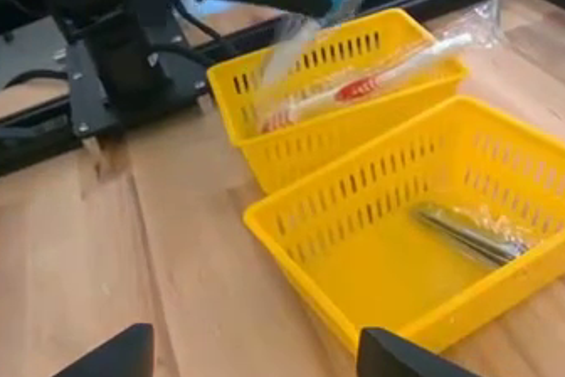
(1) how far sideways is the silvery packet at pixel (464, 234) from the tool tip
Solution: 12.8 centimetres right
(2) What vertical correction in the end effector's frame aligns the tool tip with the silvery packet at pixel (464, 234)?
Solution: 4.2 centimetres down
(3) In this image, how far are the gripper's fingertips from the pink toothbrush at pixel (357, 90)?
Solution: ~29.0 centimetres
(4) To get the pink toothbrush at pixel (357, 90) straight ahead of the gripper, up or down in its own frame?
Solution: up
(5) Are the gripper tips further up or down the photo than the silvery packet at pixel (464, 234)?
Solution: down
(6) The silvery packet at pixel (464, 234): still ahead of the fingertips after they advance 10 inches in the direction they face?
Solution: no
